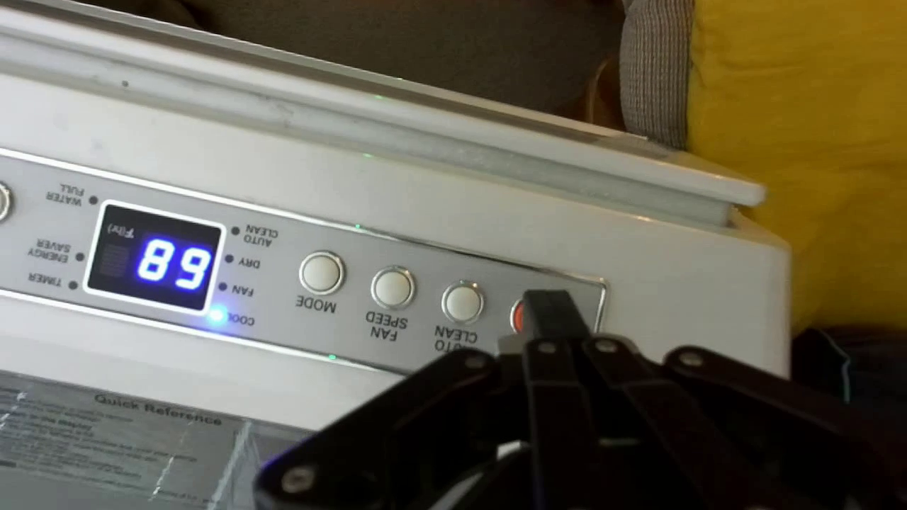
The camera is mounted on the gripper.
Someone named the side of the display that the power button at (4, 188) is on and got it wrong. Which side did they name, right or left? right
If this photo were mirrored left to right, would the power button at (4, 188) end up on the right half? yes
